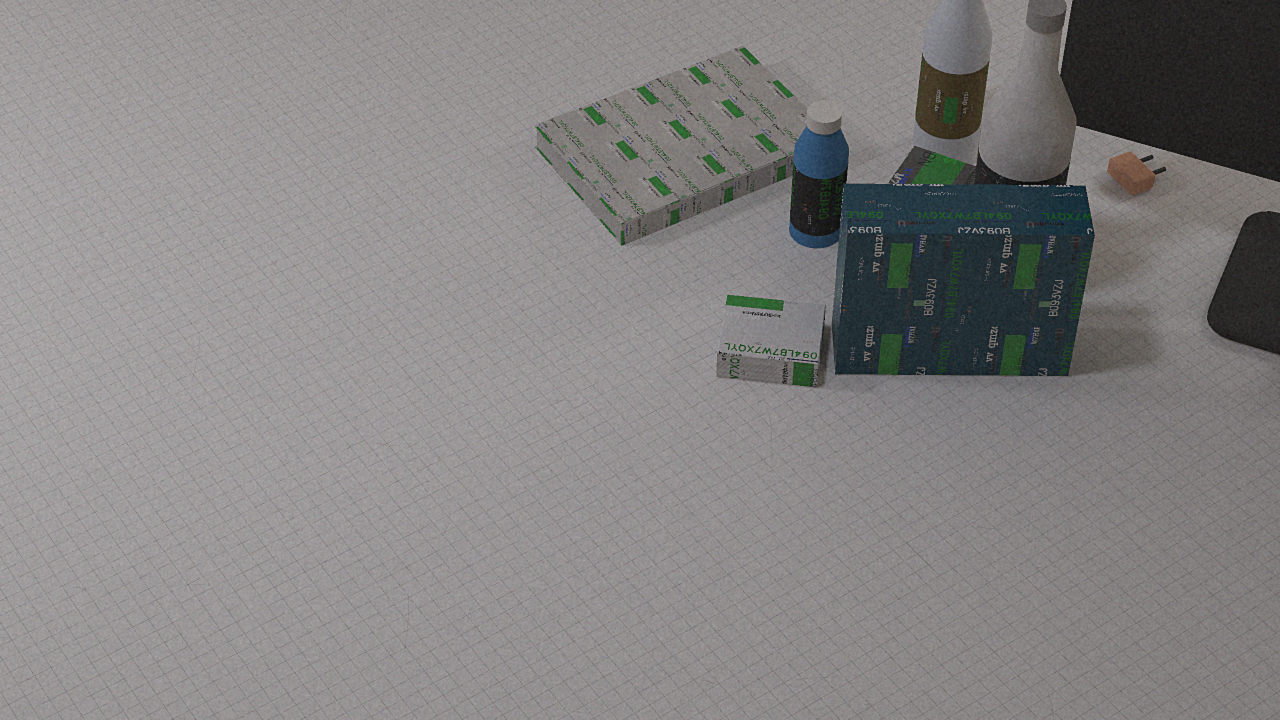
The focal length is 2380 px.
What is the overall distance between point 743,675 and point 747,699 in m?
0.022

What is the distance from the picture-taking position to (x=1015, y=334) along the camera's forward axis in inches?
77.51

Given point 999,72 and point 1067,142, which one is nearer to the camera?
point 1067,142

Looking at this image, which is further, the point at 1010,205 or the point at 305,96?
the point at 305,96

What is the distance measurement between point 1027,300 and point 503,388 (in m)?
0.439

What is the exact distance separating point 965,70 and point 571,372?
0.446 metres

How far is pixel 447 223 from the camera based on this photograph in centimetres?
213.6

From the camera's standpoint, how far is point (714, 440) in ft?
6.405

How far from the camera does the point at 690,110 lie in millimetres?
2206

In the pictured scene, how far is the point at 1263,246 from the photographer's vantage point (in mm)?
2103

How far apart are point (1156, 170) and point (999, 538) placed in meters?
0.468

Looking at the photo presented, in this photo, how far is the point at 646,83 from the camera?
7.328 ft

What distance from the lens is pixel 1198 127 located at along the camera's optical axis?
6.563 feet

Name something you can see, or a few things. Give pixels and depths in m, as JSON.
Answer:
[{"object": "box", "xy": [771, 340], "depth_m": 1.992}, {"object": "plug", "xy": [1133, 172], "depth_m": 2.161}]

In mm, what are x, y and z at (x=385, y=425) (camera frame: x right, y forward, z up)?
(-210, 1963, -54)

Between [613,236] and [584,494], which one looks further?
[613,236]

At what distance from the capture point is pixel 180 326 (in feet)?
6.702

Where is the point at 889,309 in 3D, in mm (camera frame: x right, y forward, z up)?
(204, 1949, 41)
